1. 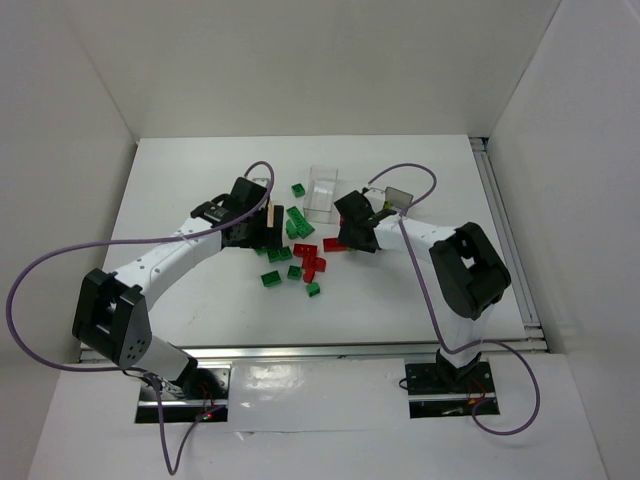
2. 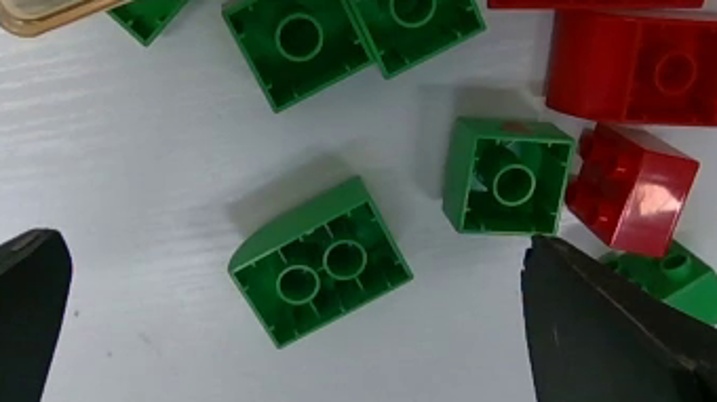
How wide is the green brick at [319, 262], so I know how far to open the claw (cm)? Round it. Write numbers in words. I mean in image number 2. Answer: Five centimetres.
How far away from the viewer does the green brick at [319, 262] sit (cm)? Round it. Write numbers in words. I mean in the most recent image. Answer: Twenty-five centimetres.
